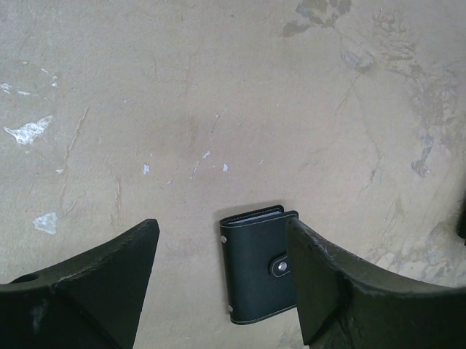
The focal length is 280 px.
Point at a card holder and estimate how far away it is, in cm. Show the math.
Pixel: (253, 236)
Opposite edges: (257, 210), (269, 316)
Span in the image = √((269 - 257)² + (316 - 210)²) = 107 px
Actual span ≈ 10.9 cm
Distance = focal length · actual span / span in the image = 280 · 10.9 / 107 = 28.5 cm
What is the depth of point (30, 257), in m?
0.216
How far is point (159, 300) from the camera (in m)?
0.258
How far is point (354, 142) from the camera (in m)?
0.321
